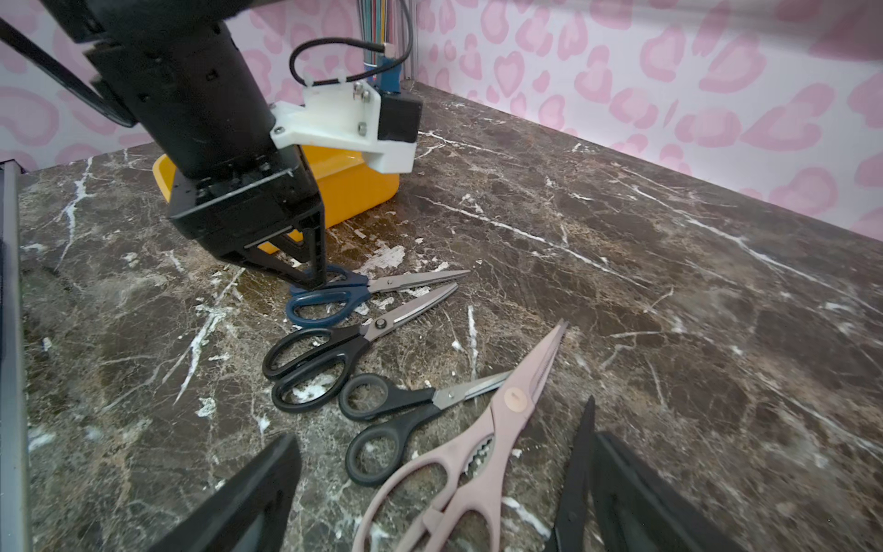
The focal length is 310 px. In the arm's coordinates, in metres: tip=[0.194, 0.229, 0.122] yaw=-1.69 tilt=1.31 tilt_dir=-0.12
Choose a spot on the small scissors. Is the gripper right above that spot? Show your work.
Small scissors: pixel (437, 399)
Where the gripper would land: (436, 536)
Gap right in the image ~ -0.001 m
Gap up in the image ~ 0.072 m
Image right, in the arm's axes = (cos(yaw), sin(yaw)) = (cos(-1.69), sin(-1.69)) = (-0.119, -0.993)
Image up, in the arm's axes = (-sin(yaw), cos(yaw)) = (0.993, -0.119)
Move = gap right * image right + gap up * image up = -0.001 * (-0.119, -0.993) + 0.072 * (0.993, -0.119) = (0.072, -0.008) m
Target = tip + move = (0.194, 0.229) + (0.072, -0.008) = (0.266, 0.221) m
Length of the move = sqrt(0.072**2 + (-0.008)**2) = 0.072 m
Lined up (within 0.02 m)? 0.072 >= 0.02, so no
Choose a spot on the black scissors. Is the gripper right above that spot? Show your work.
Black scissors: pixel (347, 342)
Where the gripper would land: (436, 536)
Gap right in the image ~ -0.071 m
Gap up in the image ~ 0.112 m
Image right, in the arm's axes = (cos(yaw), sin(yaw)) = (cos(-1.69), sin(-1.69)) = (-0.119, -0.993)
Image up, in the arm's axes = (-sin(yaw), cos(yaw)) = (0.993, -0.119)
Move = gap right * image right + gap up * image up = -0.071 * (-0.119, -0.993) + 0.112 * (0.993, -0.119) = (0.120, 0.057) m
Target = tip + move = (0.194, 0.229) + (0.120, 0.057) = (0.314, 0.286) m
Length of the move = sqrt(0.120**2 + 0.057**2) = 0.133 m
Lined up (within 0.02 m)? 0.133 >= 0.02, so no
